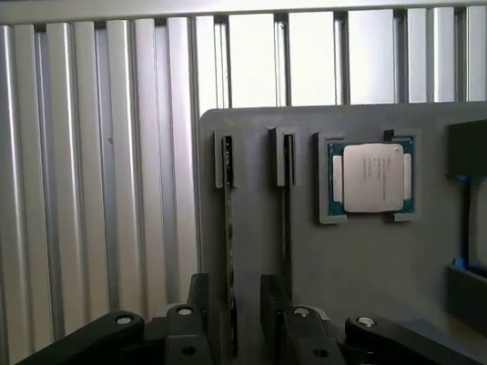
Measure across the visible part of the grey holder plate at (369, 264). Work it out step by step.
True size ~ 17.3 cm
Edge pixels: (202, 245), (461, 239)
Size in pixels = sqrt((461 - 202)**2 + (245 - 239)**2) = 259 px
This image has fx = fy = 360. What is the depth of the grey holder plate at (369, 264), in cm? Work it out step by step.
Distance from the camera = focal length * true size / size in pixels = 360 * 17.3 / 259 = 24.0 cm
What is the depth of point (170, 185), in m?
0.246
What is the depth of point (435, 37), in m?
0.240
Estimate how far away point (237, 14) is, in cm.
24.0
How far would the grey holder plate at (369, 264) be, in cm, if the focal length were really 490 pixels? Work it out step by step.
Distance from the camera = focal length * true size / size in pixels = 490 * 17.3 / 259 = 32.7 cm
